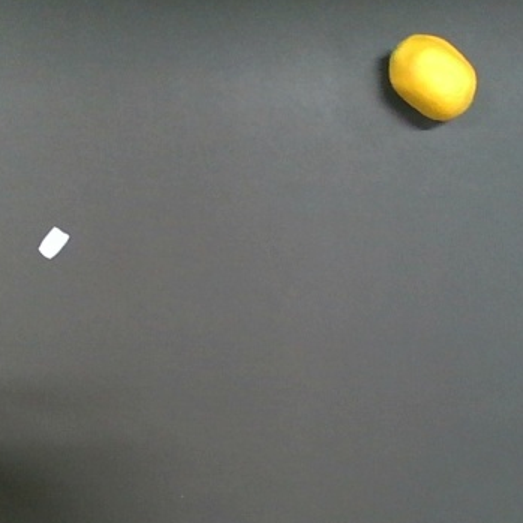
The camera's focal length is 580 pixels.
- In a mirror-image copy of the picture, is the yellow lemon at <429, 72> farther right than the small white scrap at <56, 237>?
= no
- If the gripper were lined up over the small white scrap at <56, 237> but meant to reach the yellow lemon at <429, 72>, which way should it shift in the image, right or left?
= right
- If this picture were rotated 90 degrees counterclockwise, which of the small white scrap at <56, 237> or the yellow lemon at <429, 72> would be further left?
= the yellow lemon
